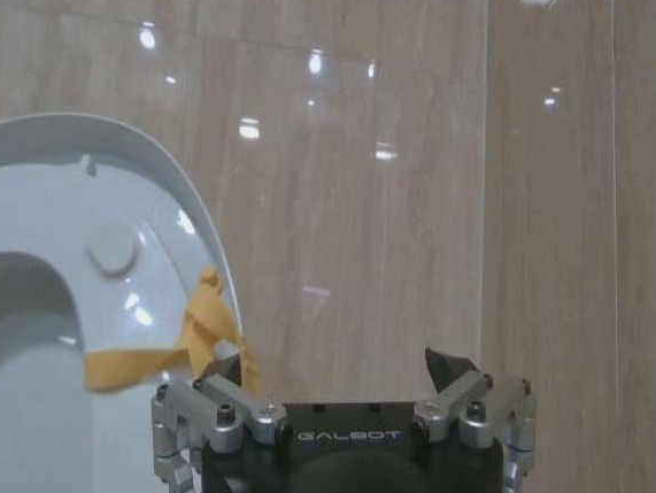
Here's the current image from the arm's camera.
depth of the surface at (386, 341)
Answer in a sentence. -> From the lens, the surface at (386, 341) is about 54.7 cm away.
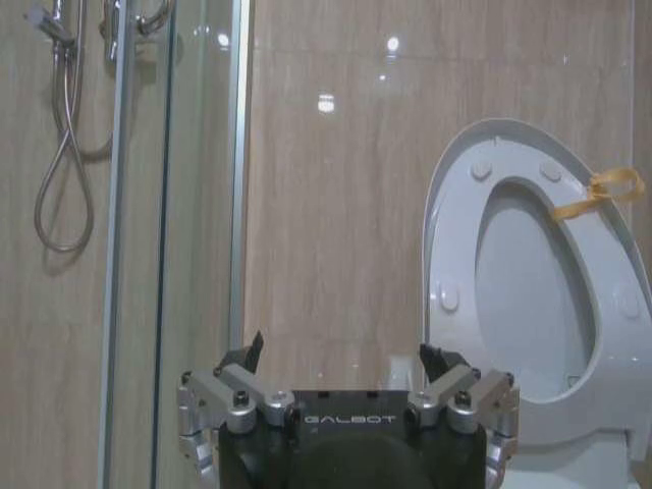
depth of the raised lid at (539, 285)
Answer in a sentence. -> From the lens, the raised lid at (539, 285) is about 62.1 cm away.
